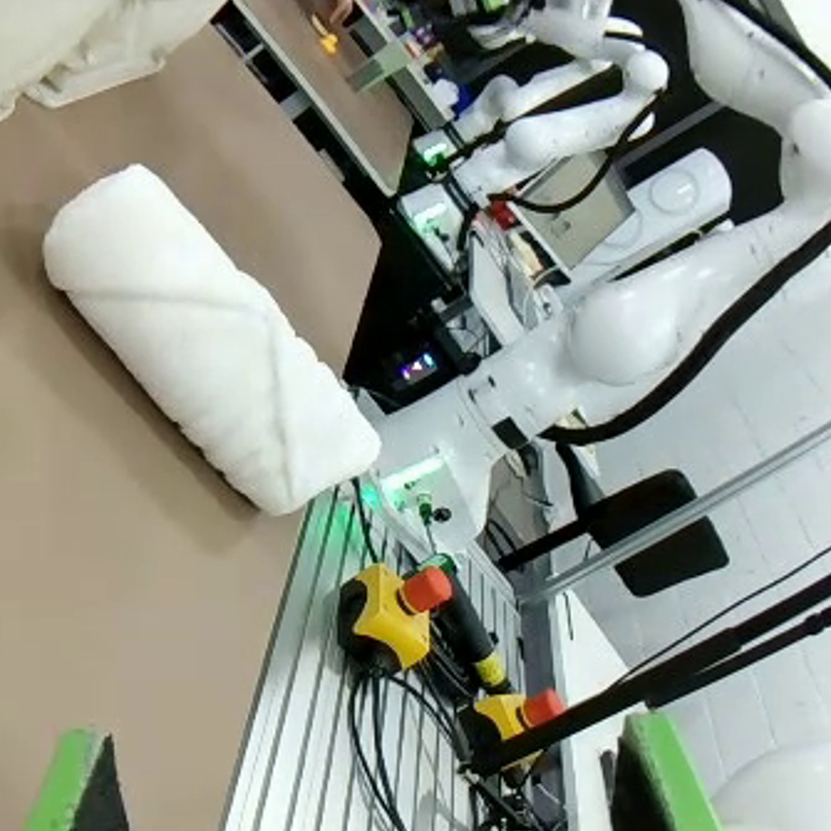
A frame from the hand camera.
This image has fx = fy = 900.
the white towel measured width - 8.4 cm
the white towel max extent - 20.9 cm
